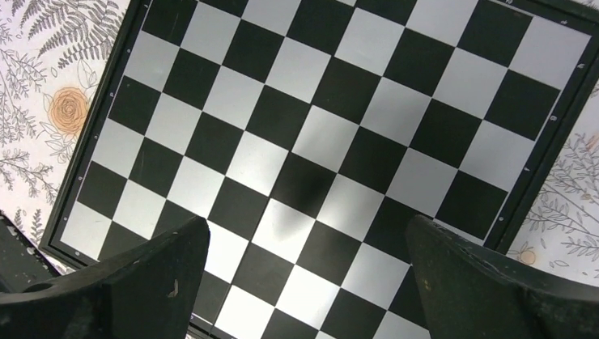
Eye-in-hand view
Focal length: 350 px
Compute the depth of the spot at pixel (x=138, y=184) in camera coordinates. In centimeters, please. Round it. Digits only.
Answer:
27
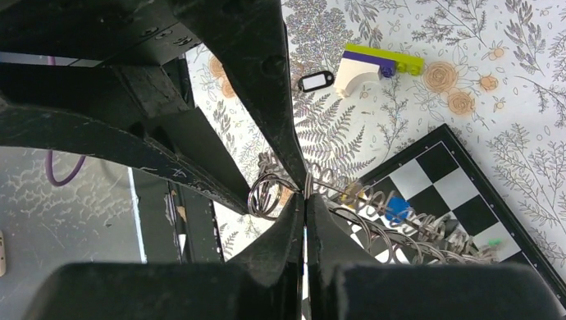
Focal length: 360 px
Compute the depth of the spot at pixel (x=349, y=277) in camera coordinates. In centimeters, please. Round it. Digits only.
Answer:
3
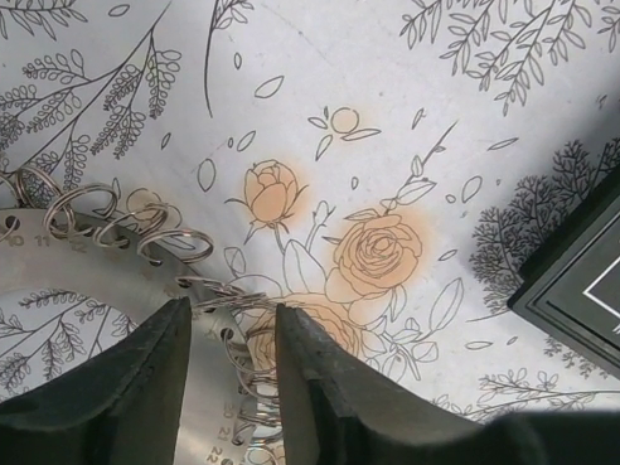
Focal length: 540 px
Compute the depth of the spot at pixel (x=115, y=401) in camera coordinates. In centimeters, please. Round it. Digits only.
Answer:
8
